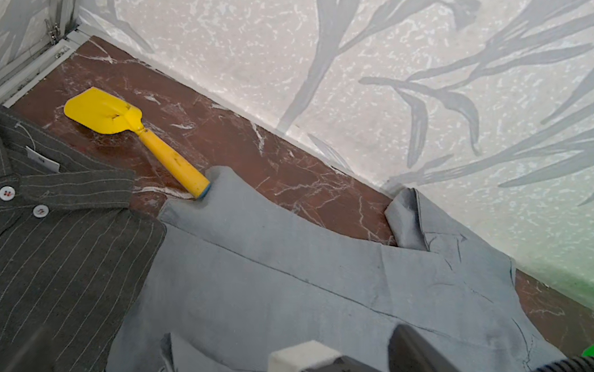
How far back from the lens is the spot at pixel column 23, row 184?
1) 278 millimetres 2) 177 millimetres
1
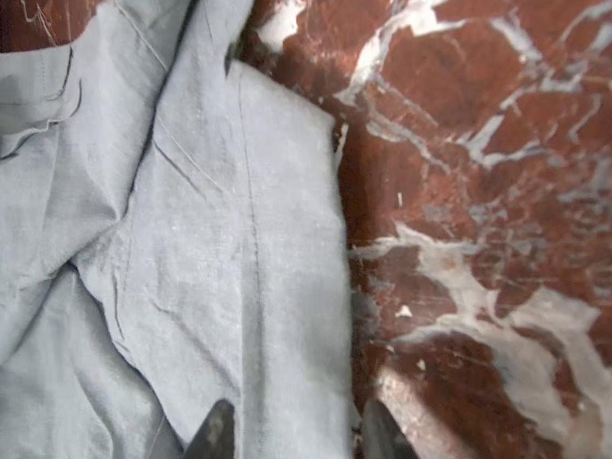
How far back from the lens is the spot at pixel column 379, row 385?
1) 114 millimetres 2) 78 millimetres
1
